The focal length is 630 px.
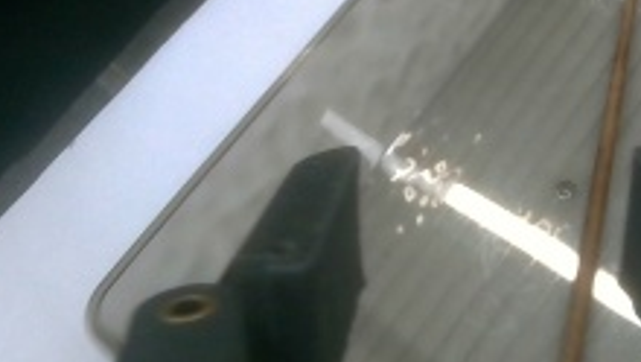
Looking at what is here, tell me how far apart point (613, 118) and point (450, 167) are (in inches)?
2.65

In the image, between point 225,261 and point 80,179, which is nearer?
point 225,261

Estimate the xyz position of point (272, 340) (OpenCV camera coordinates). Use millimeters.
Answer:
(-5, 18, 74)

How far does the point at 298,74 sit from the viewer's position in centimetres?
21.4

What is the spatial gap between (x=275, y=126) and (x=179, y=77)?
0.144 m

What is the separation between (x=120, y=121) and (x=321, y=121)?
0.506ft

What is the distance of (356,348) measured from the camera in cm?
24.0

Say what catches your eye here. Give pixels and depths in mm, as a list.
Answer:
- brown chopstick [592,226]: 217 mm

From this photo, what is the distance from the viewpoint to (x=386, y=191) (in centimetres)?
26.2

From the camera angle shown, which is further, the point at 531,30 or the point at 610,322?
the point at 531,30

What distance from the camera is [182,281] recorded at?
0.742 feet

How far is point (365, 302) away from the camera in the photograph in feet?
0.806

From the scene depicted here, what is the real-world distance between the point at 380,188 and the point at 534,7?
106mm

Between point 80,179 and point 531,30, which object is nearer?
point 531,30

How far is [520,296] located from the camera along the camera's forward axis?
0.220 m

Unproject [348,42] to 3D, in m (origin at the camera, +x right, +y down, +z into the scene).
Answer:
(0.010, -0.049, 0.222)

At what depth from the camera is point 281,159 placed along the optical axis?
232mm

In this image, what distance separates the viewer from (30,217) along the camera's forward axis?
1.139 ft
